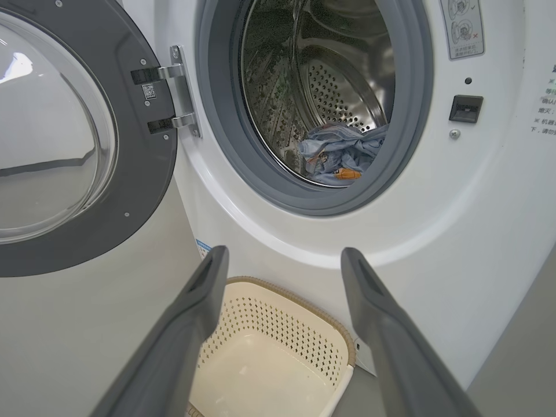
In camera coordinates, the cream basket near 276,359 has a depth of 20.9 inches.
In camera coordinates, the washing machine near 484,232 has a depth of 10.0 inches.
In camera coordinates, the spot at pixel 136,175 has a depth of 17.7 inches.
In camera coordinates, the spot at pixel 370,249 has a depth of 14.4 inches.
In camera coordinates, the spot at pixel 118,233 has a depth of 18.9 inches.
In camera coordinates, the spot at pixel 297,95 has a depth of 26.3 inches.
